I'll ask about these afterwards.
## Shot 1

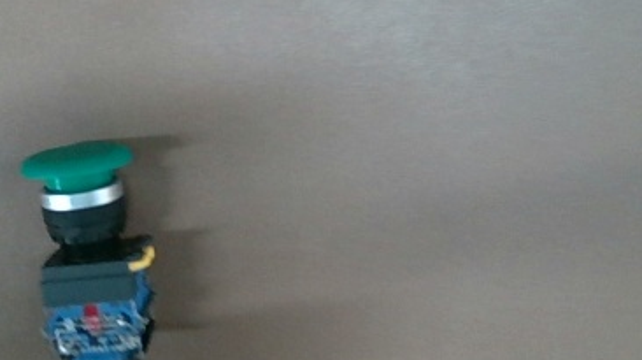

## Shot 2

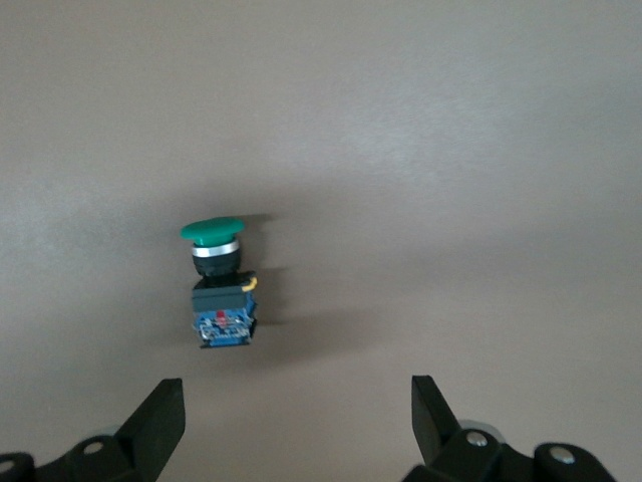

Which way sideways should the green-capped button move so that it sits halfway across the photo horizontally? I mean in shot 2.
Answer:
right
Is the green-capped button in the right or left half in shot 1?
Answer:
left
